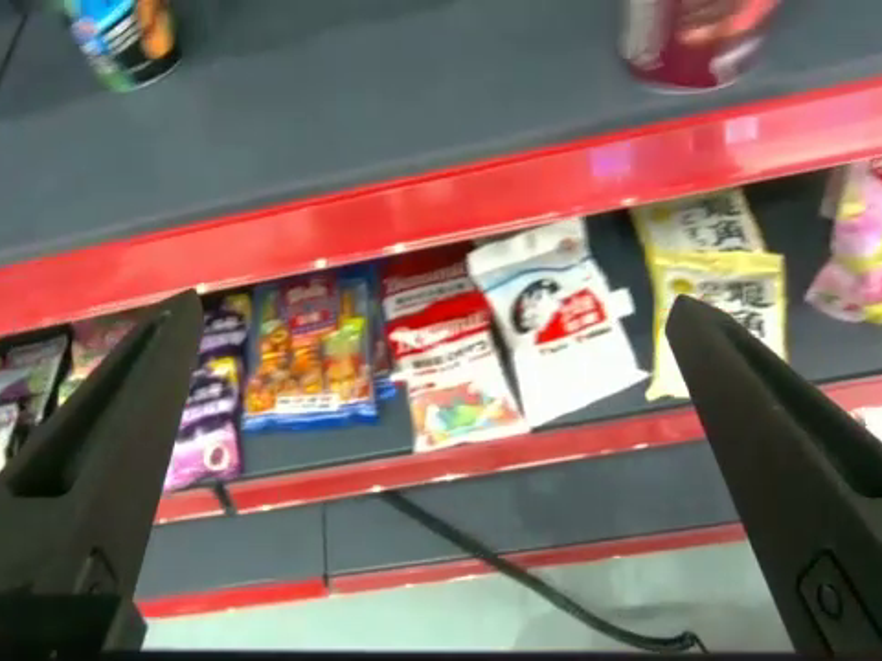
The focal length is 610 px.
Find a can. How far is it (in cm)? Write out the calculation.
Location: (691, 39)
Endpoints: (621, 44), (759, 44)
Apparent size = 759 - 621 = 138 px
Actual size ≈ 6.3 cm
Distance = focal length * actual size / apparent size = 610 * 6.3 / 138 = 27.8 cm
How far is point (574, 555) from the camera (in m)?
0.989
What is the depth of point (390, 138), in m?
0.325
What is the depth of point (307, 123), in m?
0.348
